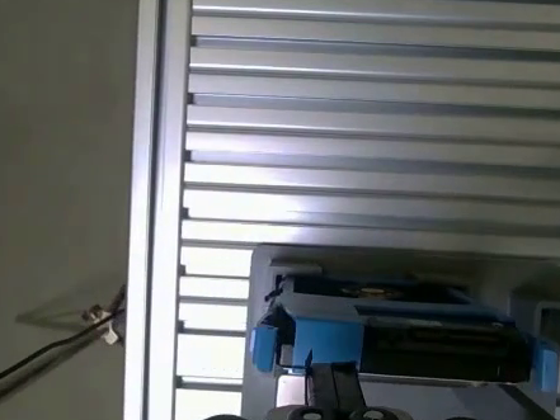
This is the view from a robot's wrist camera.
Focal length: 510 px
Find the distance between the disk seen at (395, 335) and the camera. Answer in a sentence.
In this image, the depth of the disk seen at (395, 335) is roughly 19.9 centimeters.
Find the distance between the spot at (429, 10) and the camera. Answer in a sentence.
In this image, the depth of the spot at (429, 10) is roughly 35.2 centimeters.
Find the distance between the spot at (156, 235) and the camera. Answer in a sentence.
In this image, the depth of the spot at (156, 235) is roughly 35.4 centimeters.
